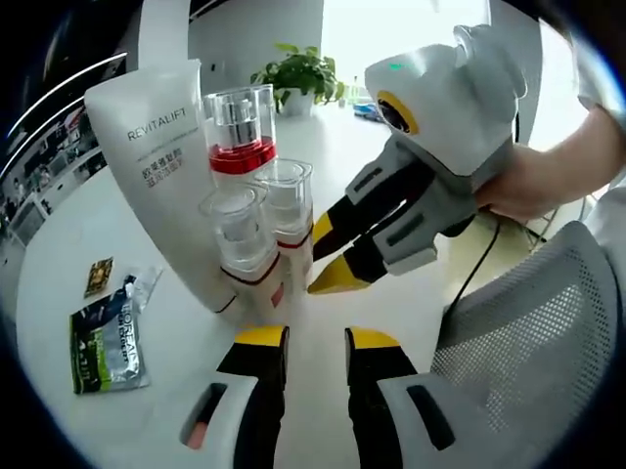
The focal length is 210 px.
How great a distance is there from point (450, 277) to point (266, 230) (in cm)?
21.4

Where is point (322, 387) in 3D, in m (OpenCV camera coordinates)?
(0.004, 0.115, 0.125)

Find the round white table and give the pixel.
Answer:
[147, 391]

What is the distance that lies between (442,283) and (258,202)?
209 millimetres

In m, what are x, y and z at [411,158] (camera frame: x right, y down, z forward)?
(0.063, -0.051, 0.123)

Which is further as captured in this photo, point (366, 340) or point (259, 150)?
point (259, 150)

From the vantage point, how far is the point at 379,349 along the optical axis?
0.256 feet

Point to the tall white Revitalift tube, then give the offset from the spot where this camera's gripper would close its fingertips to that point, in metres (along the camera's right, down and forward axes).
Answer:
(161, 165), offset (-0.064, -0.080, -0.058)

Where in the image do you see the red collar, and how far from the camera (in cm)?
[243, 156], 10.6 cm

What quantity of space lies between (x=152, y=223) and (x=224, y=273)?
0.050 metres

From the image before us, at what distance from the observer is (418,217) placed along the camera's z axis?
0.362ft

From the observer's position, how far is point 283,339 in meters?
0.092

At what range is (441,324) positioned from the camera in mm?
165

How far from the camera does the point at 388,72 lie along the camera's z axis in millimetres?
69

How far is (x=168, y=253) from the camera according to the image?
88 mm

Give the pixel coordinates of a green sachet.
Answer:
(103,342)

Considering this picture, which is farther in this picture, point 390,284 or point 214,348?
point 390,284

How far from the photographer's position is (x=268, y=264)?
0.105m

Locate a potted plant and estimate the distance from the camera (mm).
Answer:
(298, 73), 629 mm

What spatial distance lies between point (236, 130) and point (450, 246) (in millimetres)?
276

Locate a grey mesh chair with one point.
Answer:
[518,342]

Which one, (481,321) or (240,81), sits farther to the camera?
(240,81)

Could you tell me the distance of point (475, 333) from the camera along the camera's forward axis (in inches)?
5.14
